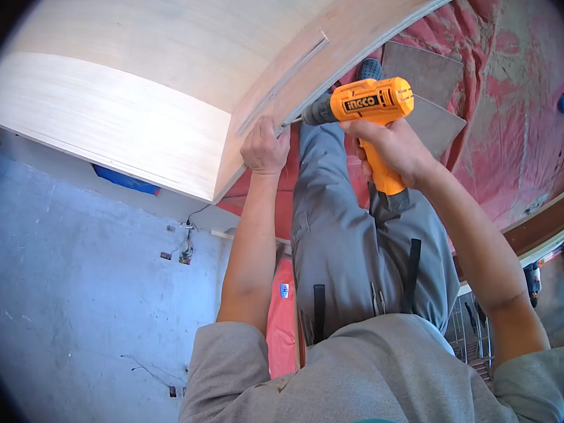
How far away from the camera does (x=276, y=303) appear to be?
6.572 ft

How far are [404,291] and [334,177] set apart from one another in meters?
0.368

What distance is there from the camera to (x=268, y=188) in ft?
1.521

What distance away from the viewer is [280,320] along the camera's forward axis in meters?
1.960

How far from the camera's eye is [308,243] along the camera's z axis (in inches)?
20.59

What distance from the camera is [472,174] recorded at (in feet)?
3.817

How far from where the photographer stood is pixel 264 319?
0.332 m

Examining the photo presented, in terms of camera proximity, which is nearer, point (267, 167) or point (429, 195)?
point (429, 195)

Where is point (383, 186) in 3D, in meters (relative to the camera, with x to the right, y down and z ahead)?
(0.149, -0.037, 0.296)

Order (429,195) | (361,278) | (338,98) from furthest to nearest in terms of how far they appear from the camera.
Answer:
(361,278) > (338,98) > (429,195)

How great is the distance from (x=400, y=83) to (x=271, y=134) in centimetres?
28.0

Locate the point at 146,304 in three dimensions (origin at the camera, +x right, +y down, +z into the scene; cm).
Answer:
(-97.1, 64.1, 123.1)

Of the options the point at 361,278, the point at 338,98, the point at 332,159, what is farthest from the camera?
the point at 332,159

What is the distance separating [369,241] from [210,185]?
0.498m

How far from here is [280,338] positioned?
1852 millimetres

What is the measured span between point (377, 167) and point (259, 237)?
248 millimetres

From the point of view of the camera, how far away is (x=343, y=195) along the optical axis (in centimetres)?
55.7

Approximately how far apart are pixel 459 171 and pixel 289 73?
1383 millimetres

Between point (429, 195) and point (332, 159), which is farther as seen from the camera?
point (332, 159)

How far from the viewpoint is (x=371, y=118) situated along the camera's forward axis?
0.869 feet

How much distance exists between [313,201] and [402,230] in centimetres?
24.1

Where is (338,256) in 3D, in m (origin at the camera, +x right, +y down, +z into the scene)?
(0.126, 0.100, 0.469)
